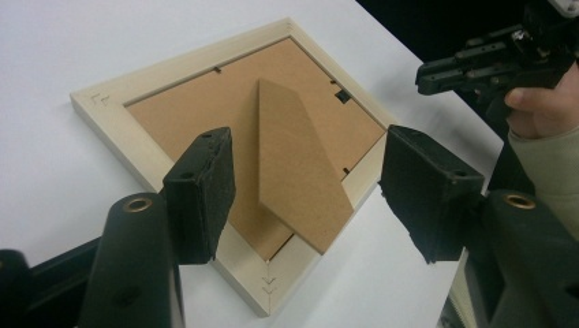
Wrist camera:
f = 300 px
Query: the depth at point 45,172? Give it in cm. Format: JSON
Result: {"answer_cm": 19.0}
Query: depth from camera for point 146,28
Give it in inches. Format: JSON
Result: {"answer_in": 11.1}
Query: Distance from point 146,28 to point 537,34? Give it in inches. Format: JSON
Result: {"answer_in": 14.5}
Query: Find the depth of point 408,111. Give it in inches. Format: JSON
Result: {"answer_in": 15.5}
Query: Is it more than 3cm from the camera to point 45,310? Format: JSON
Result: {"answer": true}
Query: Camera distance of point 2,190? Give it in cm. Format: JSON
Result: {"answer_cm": 17.6}
